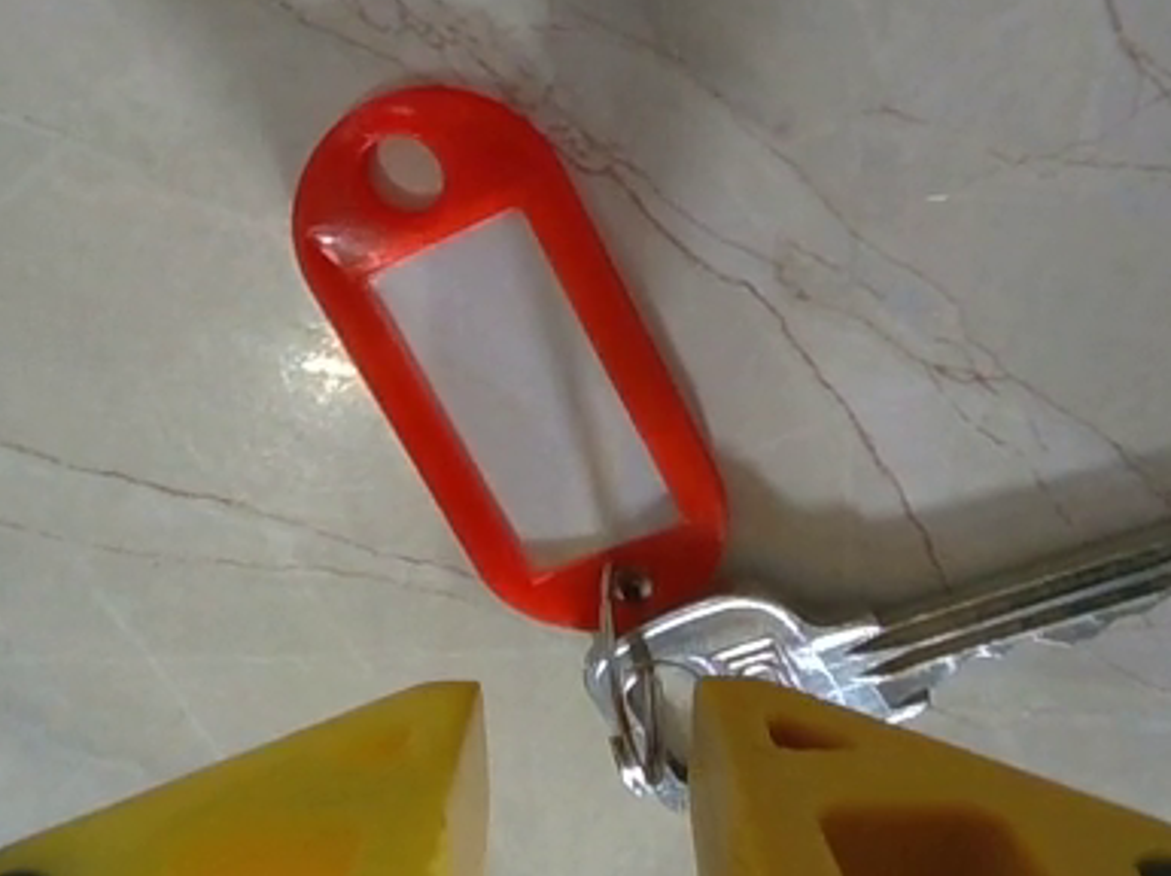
Which side of the key at (874, 664) do I nudge, right or left, so it ends up closer to the middle of the image?
right
A speaker who always confuses left and right asks for 'the left one' of the key at (874, 664) and the oblong red tag at (354, 229) in this picture. Which do they actually want, the key at (874, 664) or the oblong red tag at (354, 229)?
the key
Turn the image a quarter turn counterclockwise. Which of the key at (874, 664) or the oblong red tag at (354, 229) would then be further left?
the oblong red tag
To move the oblong red tag at (354, 229) closer to the middle of the picture, which way would it have to go, right or left?
right
